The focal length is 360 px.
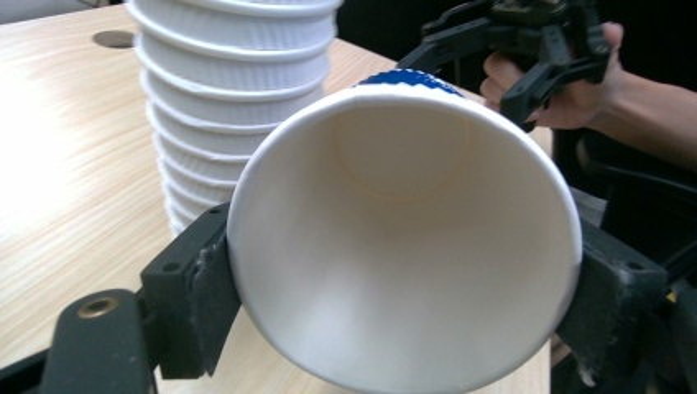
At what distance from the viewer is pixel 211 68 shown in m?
0.12

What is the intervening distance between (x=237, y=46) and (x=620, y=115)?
0.33 metres

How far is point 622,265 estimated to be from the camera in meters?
0.06

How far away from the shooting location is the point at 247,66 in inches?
4.92

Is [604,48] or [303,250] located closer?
[303,250]

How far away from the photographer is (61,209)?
0.774 ft

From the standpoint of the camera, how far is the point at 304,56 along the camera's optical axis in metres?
0.13

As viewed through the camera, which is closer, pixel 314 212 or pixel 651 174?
pixel 314 212

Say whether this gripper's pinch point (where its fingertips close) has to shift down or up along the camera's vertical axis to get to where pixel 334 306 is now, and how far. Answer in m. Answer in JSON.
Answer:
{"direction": "down", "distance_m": 0.022}

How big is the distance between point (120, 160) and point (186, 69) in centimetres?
19.7

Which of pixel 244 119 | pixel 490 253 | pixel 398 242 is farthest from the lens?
pixel 244 119

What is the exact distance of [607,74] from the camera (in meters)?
0.28

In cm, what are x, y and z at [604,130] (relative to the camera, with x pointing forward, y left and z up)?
(32.8, -23.7, 6.2)

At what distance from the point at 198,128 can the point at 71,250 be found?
5.80 inches

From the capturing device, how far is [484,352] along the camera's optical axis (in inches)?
3.20

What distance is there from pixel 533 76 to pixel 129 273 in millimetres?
263

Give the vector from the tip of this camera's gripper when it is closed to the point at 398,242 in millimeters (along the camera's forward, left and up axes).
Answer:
(2, -7, -7)

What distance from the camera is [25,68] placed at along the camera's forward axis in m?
0.34

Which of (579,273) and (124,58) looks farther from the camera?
(124,58)

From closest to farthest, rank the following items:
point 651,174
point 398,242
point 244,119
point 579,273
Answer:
point 579,273, point 398,242, point 244,119, point 651,174

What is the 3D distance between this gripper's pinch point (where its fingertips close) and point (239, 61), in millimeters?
73

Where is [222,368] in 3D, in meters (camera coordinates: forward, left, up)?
(0.189, 0.067, -0.092)

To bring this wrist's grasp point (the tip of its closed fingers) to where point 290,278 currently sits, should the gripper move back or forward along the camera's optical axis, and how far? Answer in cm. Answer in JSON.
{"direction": "back", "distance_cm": 2.1}

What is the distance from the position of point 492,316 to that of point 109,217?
0.25m

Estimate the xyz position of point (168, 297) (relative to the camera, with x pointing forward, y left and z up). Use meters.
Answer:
(0.064, 0.033, -0.018)

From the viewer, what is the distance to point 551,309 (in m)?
0.07

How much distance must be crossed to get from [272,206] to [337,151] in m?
0.04
